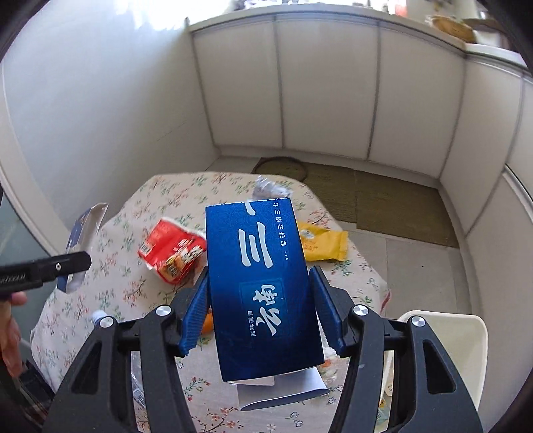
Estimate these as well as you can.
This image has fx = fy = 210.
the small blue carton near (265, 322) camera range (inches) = 3.8
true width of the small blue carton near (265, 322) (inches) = 2.1
